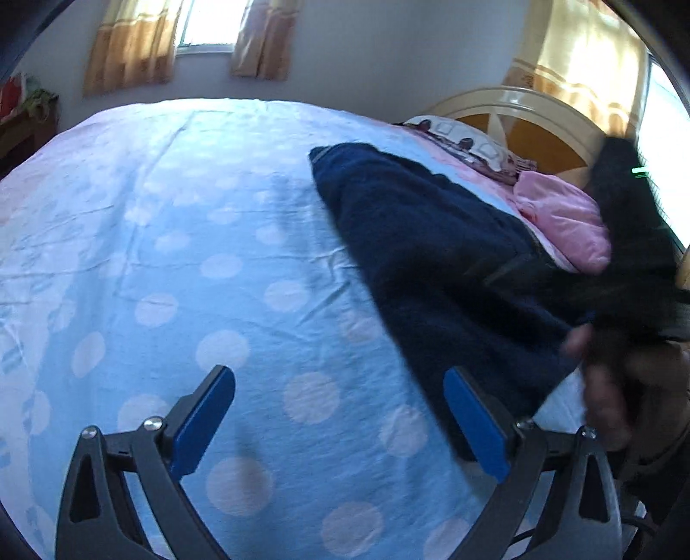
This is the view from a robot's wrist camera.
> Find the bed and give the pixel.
column 216, row 267
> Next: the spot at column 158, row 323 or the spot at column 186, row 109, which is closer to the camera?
spot at column 158, row 323
